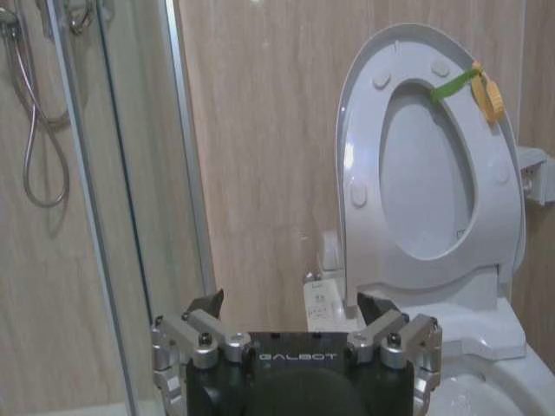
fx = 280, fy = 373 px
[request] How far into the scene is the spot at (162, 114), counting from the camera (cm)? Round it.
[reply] 85 cm.
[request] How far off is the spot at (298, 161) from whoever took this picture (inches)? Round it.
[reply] 37 in.
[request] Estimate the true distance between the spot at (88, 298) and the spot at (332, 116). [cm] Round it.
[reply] 93 cm.
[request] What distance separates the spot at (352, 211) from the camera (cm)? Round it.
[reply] 60 cm.
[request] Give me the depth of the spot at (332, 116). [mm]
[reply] 908 mm.
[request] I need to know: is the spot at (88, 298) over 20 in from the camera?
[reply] Yes.
